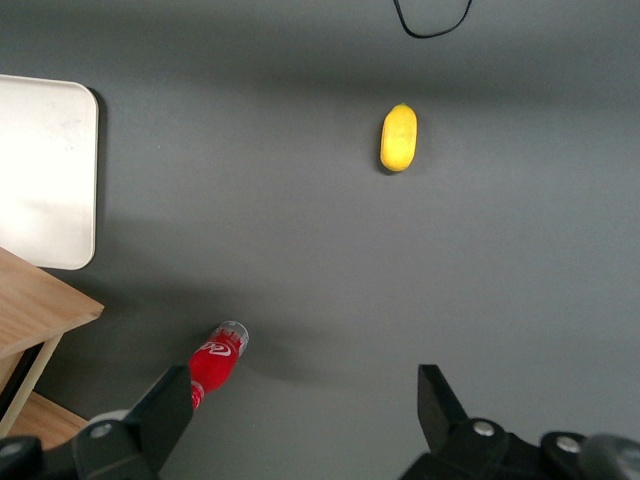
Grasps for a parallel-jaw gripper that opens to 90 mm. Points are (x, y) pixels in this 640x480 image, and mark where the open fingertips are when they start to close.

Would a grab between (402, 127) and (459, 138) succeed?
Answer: No

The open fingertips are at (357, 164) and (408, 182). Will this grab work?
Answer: No

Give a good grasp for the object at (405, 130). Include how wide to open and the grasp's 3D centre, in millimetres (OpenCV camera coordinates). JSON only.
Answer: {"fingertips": [[373, 138], [419, 140]], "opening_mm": 65, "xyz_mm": [99, -140, 532]}

